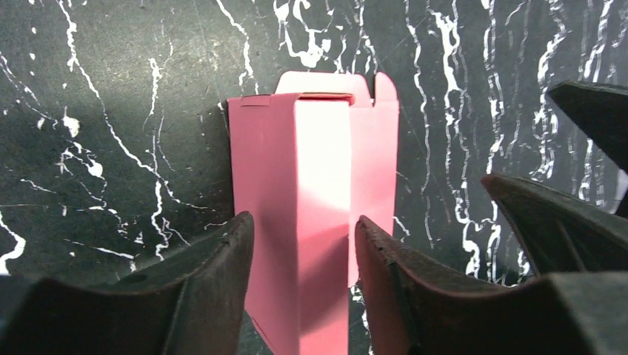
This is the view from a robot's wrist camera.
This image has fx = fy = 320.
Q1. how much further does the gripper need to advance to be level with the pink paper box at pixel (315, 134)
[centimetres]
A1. Estimated 0.5 centimetres.

